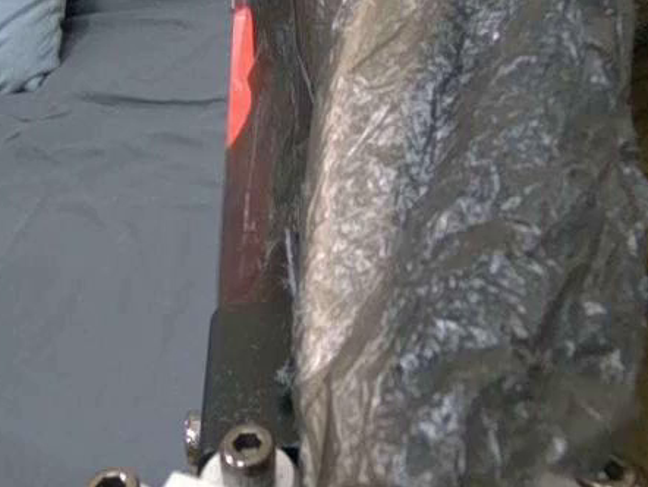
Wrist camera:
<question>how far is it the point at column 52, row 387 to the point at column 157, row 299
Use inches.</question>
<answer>3.8 in.</answer>
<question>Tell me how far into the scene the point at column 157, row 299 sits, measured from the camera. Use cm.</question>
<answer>56.4 cm.</answer>
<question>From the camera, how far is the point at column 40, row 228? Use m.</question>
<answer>0.676 m.</answer>
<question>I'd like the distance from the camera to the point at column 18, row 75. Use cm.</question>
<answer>92.9 cm.</answer>
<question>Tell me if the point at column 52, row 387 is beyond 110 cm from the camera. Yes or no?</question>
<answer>No.</answer>
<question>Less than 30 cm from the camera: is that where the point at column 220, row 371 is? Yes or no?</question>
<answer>Yes.</answer>
